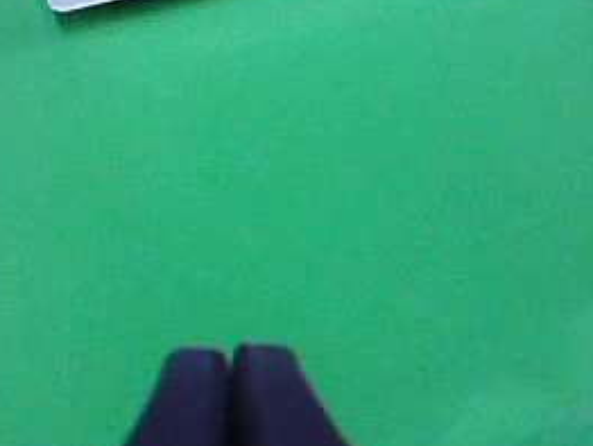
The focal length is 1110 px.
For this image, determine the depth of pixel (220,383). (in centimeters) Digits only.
10.7
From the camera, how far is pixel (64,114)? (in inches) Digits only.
19.0
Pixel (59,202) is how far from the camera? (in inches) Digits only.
17.8
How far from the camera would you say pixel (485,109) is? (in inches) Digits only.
18.8
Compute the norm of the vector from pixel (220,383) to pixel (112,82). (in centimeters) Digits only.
40.0
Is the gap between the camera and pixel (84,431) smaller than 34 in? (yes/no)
yes
